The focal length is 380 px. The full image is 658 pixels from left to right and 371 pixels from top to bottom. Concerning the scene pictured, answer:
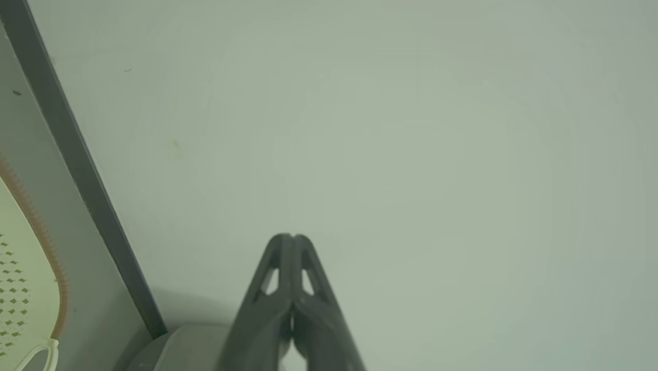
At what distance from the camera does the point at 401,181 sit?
0.423 meters

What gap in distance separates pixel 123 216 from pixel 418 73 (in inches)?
16.46

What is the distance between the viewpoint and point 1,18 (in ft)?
1.321

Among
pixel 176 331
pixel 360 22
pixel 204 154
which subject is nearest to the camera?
pixel 360 22

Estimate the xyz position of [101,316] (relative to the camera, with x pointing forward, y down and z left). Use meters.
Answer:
(0.473, 0.180, 0.316)

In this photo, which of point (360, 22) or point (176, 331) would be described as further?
point (176, 331)

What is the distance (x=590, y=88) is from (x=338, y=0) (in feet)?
0.815

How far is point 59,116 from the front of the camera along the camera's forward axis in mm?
450

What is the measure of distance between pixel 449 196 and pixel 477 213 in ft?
0.116

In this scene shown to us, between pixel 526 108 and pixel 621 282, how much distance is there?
0.837ft

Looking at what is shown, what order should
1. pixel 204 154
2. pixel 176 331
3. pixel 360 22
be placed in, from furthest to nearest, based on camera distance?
pixel 176 331, pixel 204 154, pixel 360 22

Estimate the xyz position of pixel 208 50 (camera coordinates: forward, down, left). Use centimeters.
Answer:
(40.4, -14.2, 12.7)

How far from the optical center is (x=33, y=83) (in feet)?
1.411

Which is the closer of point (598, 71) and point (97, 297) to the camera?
point (598, 71)

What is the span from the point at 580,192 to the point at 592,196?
0.046 feet

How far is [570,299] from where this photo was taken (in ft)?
1.536

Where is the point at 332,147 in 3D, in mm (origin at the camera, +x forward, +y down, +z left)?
(421, -40, -3)

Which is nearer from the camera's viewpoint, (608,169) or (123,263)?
(608,169)

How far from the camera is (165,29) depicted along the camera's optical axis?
1.324 feet

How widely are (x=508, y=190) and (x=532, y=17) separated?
159mm

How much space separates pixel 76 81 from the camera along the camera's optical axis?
440 mm

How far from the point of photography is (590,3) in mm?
363

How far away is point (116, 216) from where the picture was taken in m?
0.505
